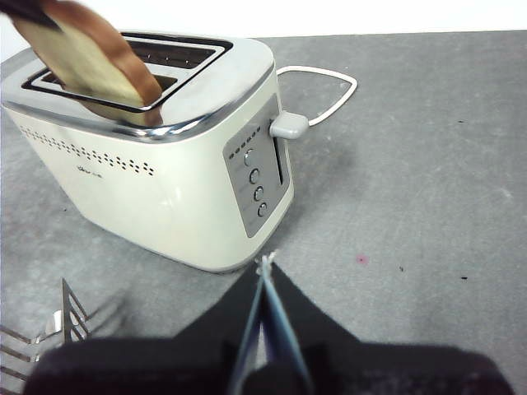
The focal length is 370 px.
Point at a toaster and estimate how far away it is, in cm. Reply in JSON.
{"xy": [193, 187], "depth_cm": 27.2}
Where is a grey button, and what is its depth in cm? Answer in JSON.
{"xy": [262, 209], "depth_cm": 33.9}
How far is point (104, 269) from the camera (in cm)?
39.6
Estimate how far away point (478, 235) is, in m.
0.358
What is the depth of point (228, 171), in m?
0.282
